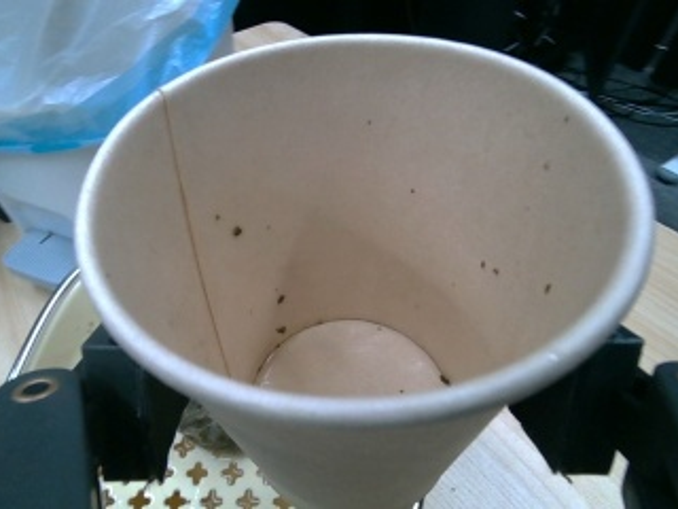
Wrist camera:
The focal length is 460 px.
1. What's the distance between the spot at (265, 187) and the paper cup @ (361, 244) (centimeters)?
Best guess: 4 cm.
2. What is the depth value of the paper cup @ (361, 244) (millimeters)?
Its depth is about 138 mm.
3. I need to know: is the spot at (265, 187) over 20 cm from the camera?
No
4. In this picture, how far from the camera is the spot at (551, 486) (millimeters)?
262 mm or so.
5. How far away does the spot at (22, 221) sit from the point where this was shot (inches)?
Approximately 13 in.
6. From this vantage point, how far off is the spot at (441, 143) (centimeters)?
Close to 10 cm.
